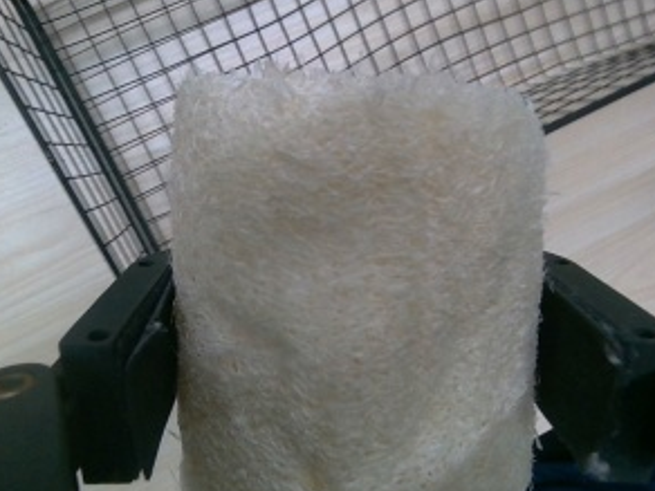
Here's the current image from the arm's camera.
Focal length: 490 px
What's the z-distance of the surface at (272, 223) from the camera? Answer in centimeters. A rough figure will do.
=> Roughly 7 cm
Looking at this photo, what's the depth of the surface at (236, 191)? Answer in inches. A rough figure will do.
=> Roughly 3 in
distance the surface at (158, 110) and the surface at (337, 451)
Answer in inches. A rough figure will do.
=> Roughly 8 in
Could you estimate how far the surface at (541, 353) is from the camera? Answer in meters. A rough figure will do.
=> Roughly 0.09 m
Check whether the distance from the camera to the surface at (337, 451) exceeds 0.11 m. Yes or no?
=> No
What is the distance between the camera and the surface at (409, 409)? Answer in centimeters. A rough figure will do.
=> Roughly 7 cm
